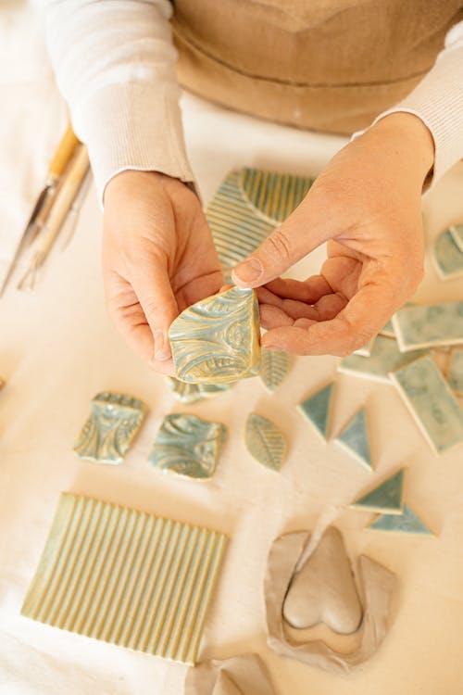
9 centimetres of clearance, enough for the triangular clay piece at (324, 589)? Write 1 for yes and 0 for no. 1
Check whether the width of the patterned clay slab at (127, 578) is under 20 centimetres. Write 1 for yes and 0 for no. 1
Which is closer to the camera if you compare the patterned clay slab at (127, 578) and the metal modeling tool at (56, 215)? the patterned clay slab
